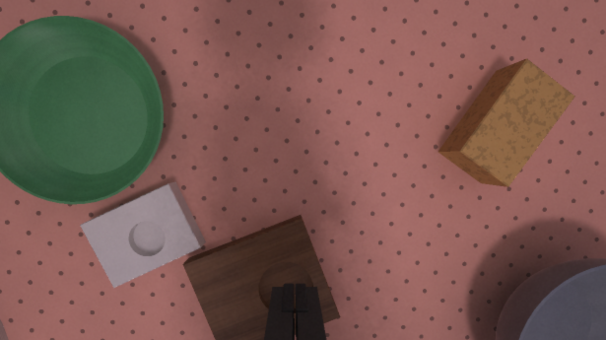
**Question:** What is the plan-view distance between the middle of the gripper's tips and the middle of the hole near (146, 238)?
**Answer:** 3.8 in

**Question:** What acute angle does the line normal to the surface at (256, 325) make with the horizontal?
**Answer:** 90 deg

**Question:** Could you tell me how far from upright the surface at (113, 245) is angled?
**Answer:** 90 deg

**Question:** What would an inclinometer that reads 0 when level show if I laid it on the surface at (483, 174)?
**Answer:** 89 deg

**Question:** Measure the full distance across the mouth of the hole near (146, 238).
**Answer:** 0.9 in

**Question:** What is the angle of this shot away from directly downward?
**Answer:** 5 deg

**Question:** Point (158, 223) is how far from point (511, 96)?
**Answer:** 9.1 in

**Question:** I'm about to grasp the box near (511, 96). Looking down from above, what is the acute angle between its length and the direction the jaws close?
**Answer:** 55 deg

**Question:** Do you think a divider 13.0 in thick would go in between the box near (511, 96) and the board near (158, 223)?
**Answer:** no

